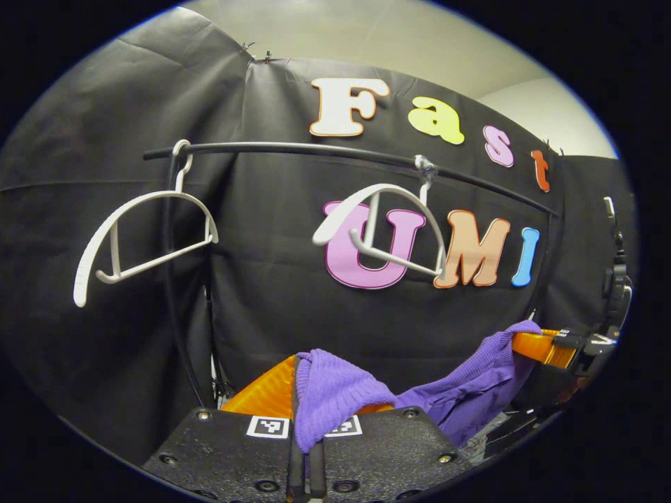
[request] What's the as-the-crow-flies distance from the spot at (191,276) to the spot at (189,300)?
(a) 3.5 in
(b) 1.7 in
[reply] (a)
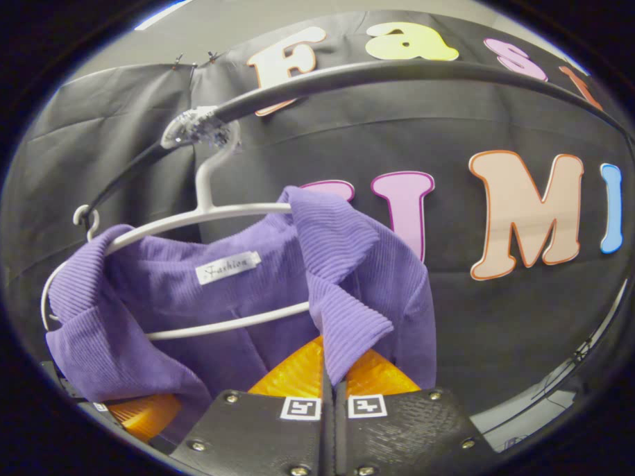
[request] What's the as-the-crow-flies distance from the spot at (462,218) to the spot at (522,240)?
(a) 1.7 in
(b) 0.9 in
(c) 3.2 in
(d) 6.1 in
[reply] (d)
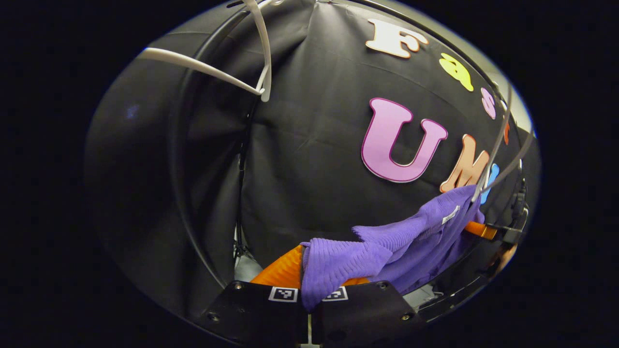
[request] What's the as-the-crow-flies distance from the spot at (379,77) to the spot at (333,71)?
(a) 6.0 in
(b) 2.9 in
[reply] (a)
